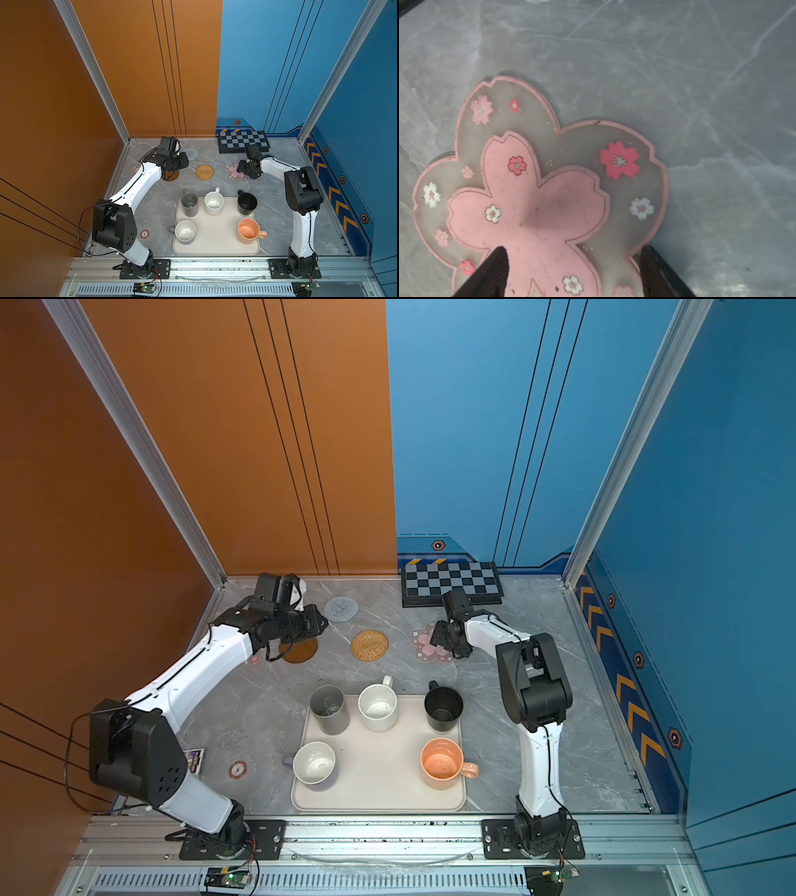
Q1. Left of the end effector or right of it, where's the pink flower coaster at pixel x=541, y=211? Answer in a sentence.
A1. The lateral correction needed for the pink flower coaster at pixel x=541, y=211 is to the left.

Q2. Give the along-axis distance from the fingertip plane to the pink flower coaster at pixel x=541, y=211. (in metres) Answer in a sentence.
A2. The gripper's remaining advance to be level with the pink flower coaster at pixel x=541, y=211 is 0.021 m.

